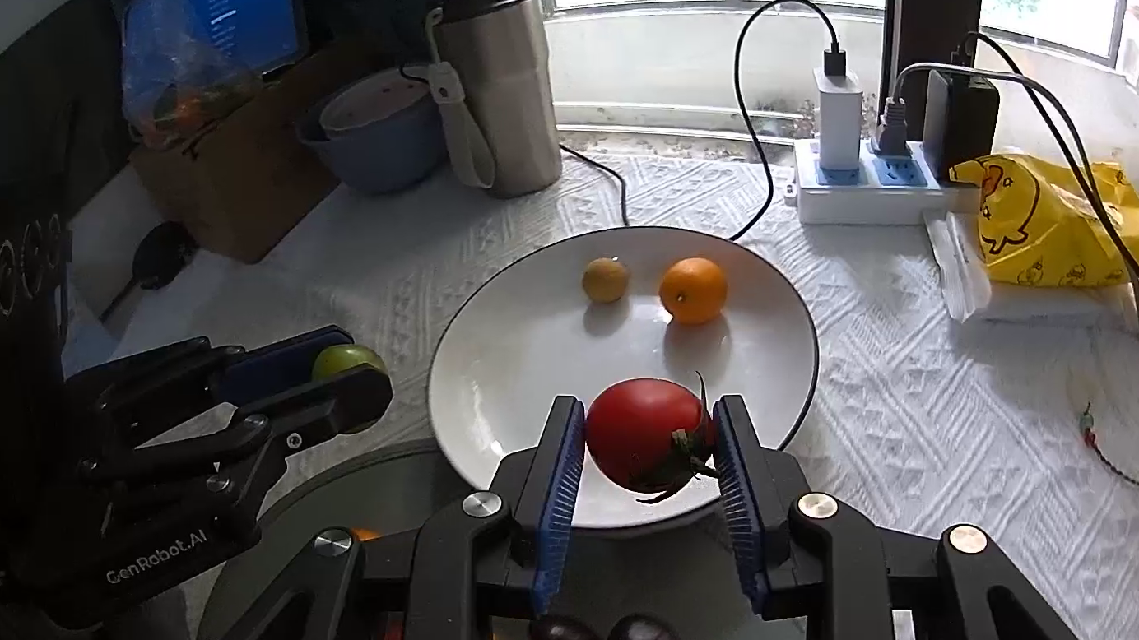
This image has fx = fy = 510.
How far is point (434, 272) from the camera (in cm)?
33.0
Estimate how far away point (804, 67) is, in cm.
163.0
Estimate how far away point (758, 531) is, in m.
0.074
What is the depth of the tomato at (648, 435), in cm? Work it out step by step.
Physical size: about 2.8 cm
Edge pixels: (648, 377), (648, 492)
Size in the image = 492 - 377 = 115 px
Distance from the camera = focal length * physical size / size in the image = 510 * 2.8 / 115 = 12.4 cm
